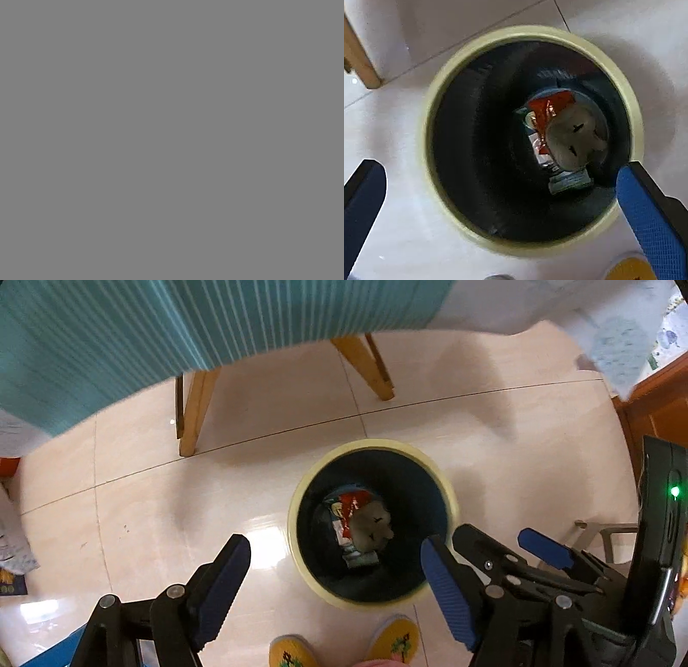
The spot at pixel (x=572, y=166) and the bin seen at (x=633, y=110): which is further from the camera? Answer: The spot at pixel (x=572, y=166)
How far into the scene is the spot at pixel (x=413, y=101), counting from the camera? (Unit: cm) Answer: 64.7 centimeters
Depth of the spot at pixel (x=395, y=3) from the viewer? (Unit: cm) Answer: 66.3 centimeters
From where the camera sits, does the spot at pixel (x=473, y=50) lie nearer than the spot at pixel (x=399, y=45)? Answer: Yes
Compute the depth of the spot at pixel (x=570, y=239) in camera coordinates. (Unit: cm) Answer: 30.7 centimeters
How far is the bin seen at (x=633, y=110) from the spot at pixel (x=434, y=162)? (Unit: cm) Answer: 22.4 centimeters
